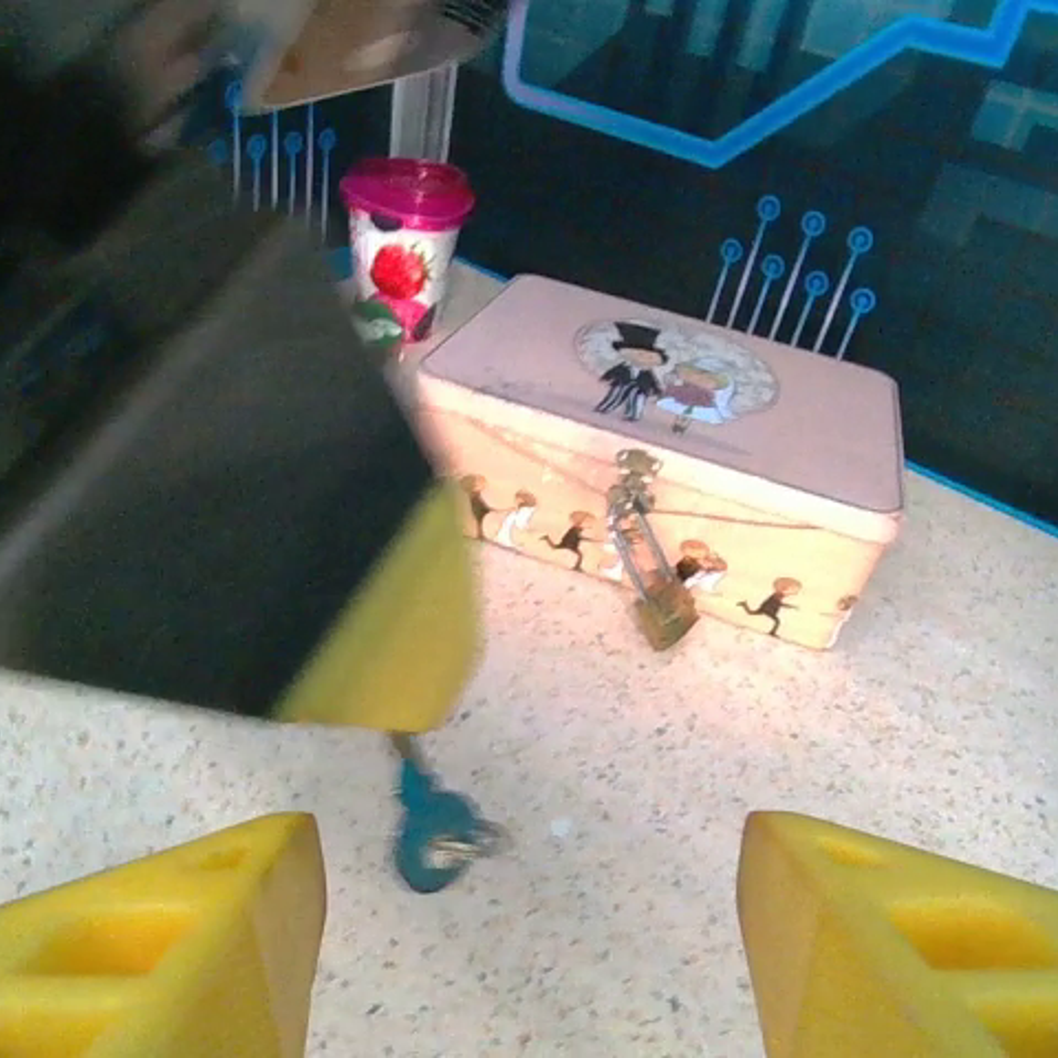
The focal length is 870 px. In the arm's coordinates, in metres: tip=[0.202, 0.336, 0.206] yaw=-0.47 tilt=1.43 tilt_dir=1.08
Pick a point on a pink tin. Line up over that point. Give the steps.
Pink tin: at (772, 439)
Going straight down, the gripper lands: below the image
Gap right in the image: about 0.140 m
Gap up in the image: about 0.323 m
Image right, in the arm's axes = (cos(yaw), sin(yaw)) = (cos(-0.47), sin(-0.47)) = (0.892, -0.453)
Image up, in the arm's axes = (-sin(yaw), cos(yaw)) = (0.453, 0.892)
Move = gap right * image right + gap up * image up = 0.140 * (0.892, -0.453) + 0.323 * (0.453, 0.892) = (0.271, 0.225) m
Target = tip + move = (0.202, 0.336) + (0.271, 0.225) = (0.473, 0.561) m
Length of the move = sqrt(0.271^2 + 0.225^2) = 0.352 m
Lined up before the move (within 0.02 m)? 0.352 >= 0.02, so no
